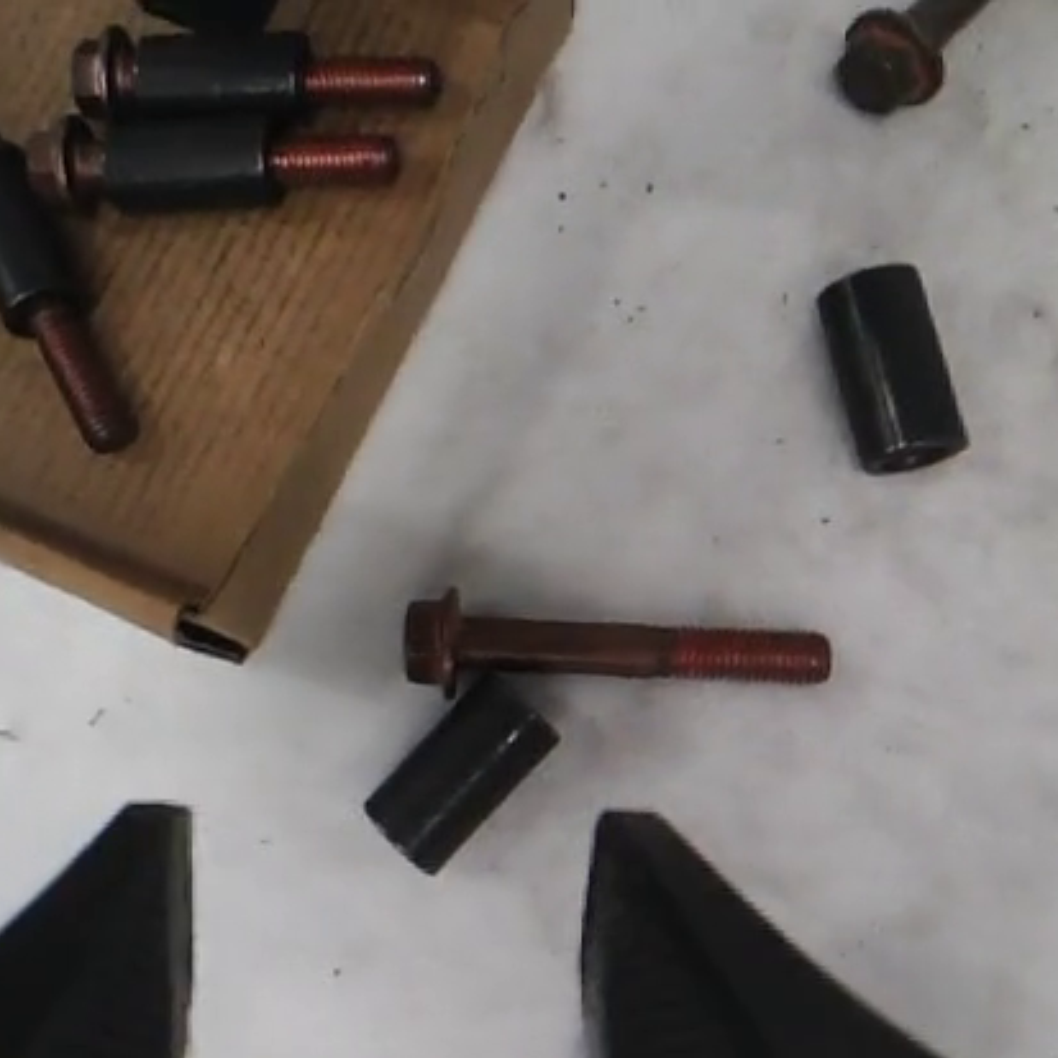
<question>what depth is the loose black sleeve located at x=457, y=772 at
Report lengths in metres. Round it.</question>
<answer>It's 0.22 metres away.</answer>
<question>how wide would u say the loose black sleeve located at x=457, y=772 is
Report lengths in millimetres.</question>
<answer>17 millimetres wide.</answer>
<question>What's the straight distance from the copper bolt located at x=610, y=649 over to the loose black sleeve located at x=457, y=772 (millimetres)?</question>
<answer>Best guess: 35 millimetres.</answer>
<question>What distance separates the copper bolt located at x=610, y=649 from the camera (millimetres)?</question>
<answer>The camera is 226 millimetres from the copper bolt located at x=610, y=649.</answer>
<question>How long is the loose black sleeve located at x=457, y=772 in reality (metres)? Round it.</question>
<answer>Roughly 0.03 metres.</answer>
